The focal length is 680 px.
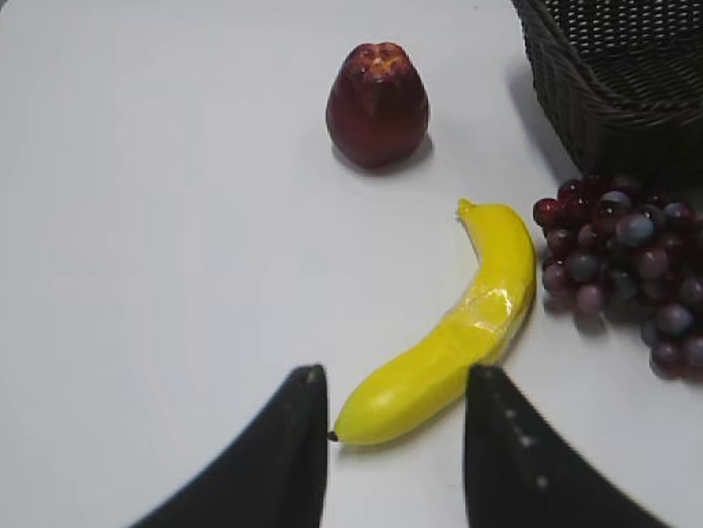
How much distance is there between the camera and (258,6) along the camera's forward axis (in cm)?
63.8

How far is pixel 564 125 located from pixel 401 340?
19.9 cm

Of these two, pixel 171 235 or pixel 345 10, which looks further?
pixel 345 10

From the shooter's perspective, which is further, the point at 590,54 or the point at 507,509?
the point at 590,54

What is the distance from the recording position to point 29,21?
642mm

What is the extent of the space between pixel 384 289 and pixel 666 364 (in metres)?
0.17

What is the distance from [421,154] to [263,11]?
0.798ft

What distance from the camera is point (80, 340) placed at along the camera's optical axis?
1.371ft

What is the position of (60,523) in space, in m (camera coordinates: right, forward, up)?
(-0.144, 0.352, -0.128)

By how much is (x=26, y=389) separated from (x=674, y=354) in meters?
0.36

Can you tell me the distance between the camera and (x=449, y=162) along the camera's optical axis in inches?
19.33

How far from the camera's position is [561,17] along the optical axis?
49.9cm

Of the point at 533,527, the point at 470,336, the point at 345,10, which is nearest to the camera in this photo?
the point at 533,527

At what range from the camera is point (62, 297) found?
17.28 inches

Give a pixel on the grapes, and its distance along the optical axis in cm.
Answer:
[677, 282], 35.6 cm

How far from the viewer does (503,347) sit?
1.218ft

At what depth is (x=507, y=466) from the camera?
0.09 meters

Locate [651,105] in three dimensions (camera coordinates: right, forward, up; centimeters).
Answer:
(16.7, 37.0, 8.8)
